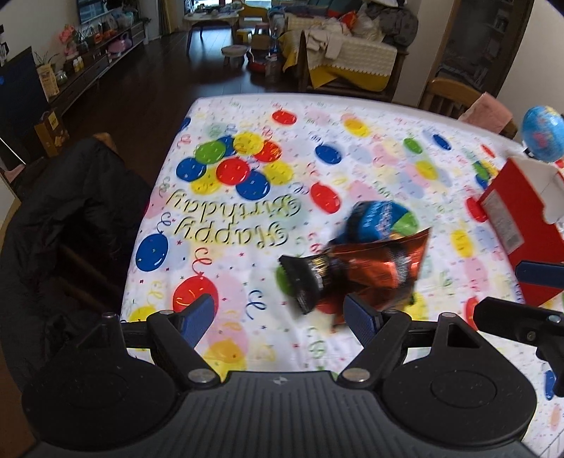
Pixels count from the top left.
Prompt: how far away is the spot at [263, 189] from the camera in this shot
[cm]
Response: 32.3 centimetres.

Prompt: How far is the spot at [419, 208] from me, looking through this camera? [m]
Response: 0.331 metres.

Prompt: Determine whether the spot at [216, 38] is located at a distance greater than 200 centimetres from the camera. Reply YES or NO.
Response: YES.

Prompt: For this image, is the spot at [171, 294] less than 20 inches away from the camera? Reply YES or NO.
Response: YES.

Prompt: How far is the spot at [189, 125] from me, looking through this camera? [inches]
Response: 15.3 inches.

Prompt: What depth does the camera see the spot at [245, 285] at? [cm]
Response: 25.1 centimetres.

